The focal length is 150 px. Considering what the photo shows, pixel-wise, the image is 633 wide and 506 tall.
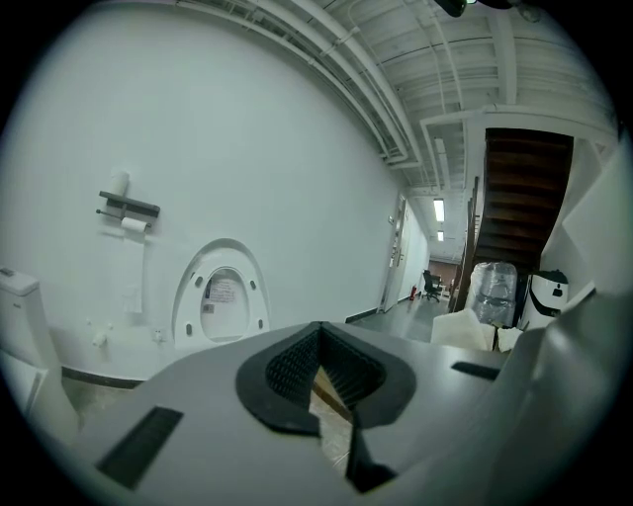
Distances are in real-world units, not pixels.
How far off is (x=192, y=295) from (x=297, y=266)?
0.694m

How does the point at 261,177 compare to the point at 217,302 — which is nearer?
the point at 217,302

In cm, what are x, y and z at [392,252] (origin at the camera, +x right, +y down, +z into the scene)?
(125.0, -0.2, 234.4)

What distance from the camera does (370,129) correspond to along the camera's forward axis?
1.533 meters

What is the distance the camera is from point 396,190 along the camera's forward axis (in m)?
2.236

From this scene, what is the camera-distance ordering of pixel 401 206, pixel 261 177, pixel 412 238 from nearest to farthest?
pixel 261 177
pixel 401 206
pixel 412 238

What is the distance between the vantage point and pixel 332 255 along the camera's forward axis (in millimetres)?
1310

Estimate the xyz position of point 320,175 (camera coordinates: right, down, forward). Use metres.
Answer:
(0.029, -0.616, 1.109)

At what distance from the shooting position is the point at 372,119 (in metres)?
1.330

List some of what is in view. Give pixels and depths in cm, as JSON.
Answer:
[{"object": "raised seat", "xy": [222, 301], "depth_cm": 56.4}]

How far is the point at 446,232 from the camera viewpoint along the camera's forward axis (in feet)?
11.070

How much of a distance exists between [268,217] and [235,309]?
0.541m

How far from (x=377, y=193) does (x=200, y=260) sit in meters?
1.948

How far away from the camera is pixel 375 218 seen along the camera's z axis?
1.791 meters

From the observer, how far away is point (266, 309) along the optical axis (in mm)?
668

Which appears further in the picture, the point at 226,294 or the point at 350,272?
the point at 350,272

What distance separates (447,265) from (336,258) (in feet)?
13.333

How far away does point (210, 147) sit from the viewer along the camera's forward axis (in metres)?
0.571
